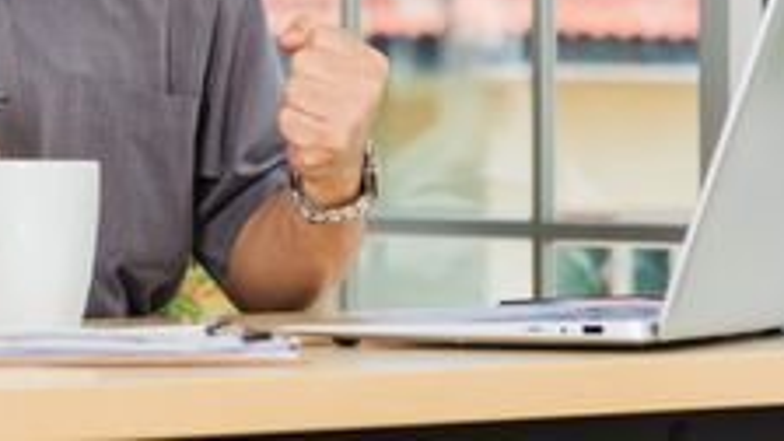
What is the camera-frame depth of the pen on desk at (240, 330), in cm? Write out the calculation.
Opposite edges: (206, 325), (276, 338)
Actual size parallel to the image plane ≈ 3.8 cm
Size in pixels = √((276 - 206)² + (338 - 325)²) = 71 px
Focal length ≈ 4560 px
Depth = focal length · actual size / size in pixels = 4560 · 3.8 / 71 = 244.1 cm
